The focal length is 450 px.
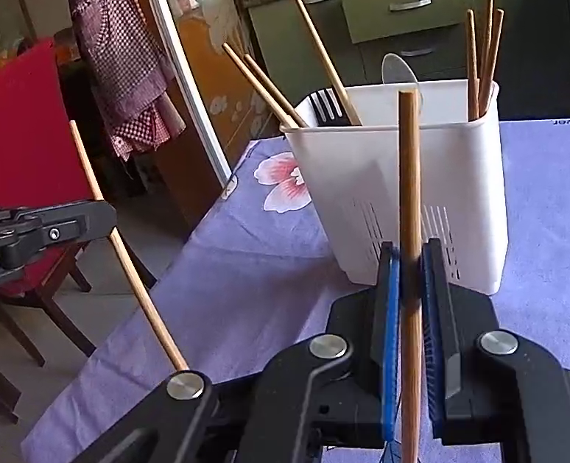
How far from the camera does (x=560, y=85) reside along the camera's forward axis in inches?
60.23

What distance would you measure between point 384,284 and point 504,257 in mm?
272

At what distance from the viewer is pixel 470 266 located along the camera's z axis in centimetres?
30.5

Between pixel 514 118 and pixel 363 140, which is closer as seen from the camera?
pixel 363 140

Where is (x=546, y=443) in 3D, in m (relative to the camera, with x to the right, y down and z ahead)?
(0.035, 0.033, 0.053)

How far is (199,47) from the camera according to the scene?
136.1cm

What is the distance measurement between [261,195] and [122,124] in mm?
1002

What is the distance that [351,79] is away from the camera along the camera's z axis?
173.8 centimetres

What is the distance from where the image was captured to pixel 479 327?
0.086m

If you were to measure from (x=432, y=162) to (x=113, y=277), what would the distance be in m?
1.825

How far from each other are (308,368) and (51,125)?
4.425 feet

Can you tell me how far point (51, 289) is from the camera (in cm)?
125.3

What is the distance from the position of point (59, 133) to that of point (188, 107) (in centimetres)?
41.7

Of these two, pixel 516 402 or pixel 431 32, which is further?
pixel 431 32

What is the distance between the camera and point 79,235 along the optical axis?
21.2cm

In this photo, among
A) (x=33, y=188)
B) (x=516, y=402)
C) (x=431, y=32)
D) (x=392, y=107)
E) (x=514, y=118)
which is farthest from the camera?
(x=514, y=118)

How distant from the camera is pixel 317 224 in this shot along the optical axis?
0.471m

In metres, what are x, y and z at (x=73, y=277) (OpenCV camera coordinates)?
(-0.944, 0.235, 1.850)

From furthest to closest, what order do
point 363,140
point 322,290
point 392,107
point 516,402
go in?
point 322,290, point 392,107, point 363,140, point 516,402

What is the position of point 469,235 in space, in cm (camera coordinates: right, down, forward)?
(12.1, 0.5, 28.3)

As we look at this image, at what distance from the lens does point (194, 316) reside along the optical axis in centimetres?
42.8

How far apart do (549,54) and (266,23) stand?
1.146 metres

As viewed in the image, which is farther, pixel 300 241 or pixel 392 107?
pixel 300 241
